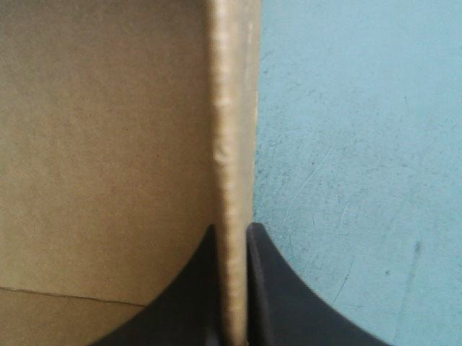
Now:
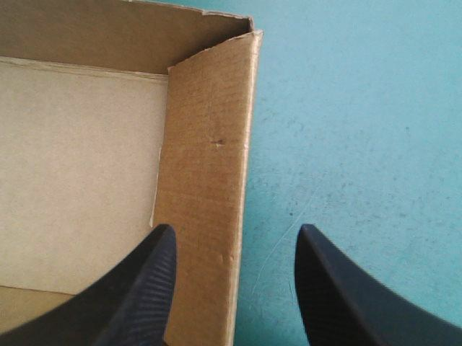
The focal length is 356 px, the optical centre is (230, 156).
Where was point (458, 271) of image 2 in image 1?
[453, 211]
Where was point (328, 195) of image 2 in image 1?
[343, 149]
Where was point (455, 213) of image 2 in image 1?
[447, 164]
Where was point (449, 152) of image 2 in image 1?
[440, 117]
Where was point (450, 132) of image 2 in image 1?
[440, 101]
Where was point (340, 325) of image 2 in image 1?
on the gripper
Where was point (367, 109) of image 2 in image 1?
[373, 83]
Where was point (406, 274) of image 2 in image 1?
[409, 212]
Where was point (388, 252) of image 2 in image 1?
[393, 194]
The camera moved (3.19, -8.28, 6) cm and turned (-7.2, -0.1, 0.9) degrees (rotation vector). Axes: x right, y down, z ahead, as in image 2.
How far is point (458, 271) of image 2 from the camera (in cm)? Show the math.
Match in image 1: (453, 211)
Lens distortion: small
Without the rotation = (453, 211) rotated by (7.2, 0.1, -0.9) degrees = (452, 162)
Shift in y = 162 - 271 = -109 px
Pixels from centre = 162 - 156 = 6 px
Depth = (focal length * move down - pixels from centre * move ahead) / shift = (356 * (-8.28) - 6 * 6) / (-109) = (-2947.68 - 36) / (-109) = -2983.68 / (-109) = 27.4 cm
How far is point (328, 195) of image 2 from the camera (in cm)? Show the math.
Match in image 1: (343, 149)
Lens distortion: small
Without the rotation = (343, 149) rotated by (7.2, 0.1, -0.9) degrees = (344, 102)
Shift in y = 102 - 195 = -93 px
Pixels from centre = 102 - 156 = -54 px
Depth = (focal length * move down - pixels from centre * move ahead) / shift = (356 * (-8.28) - (-54) * 6) / (-93) = (-2947.68 - (-324)) / (-93) = -2623.68 / (-93) = 28.2 cm
